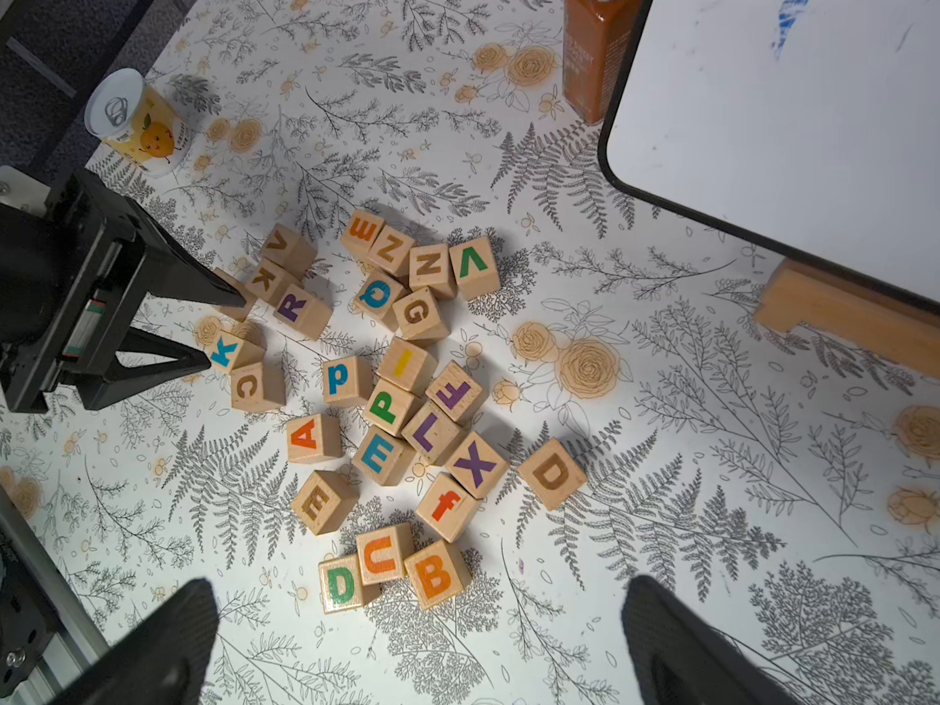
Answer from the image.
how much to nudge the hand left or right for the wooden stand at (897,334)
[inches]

My estimate is 8.9 inches to the right.

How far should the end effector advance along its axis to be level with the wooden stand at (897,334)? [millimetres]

122 millimetres more.

